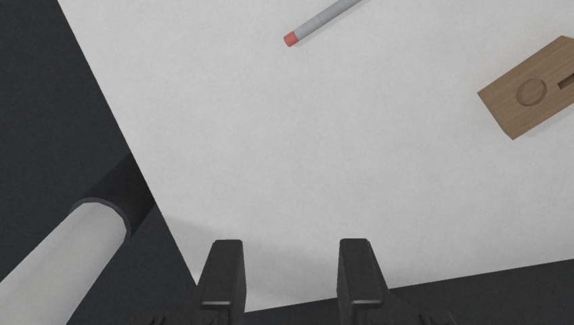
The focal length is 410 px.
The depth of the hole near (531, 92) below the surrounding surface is 7mm.
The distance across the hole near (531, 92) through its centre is 31mm.
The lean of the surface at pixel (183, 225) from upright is 90°.
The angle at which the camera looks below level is 64°.
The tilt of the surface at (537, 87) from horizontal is 0°.
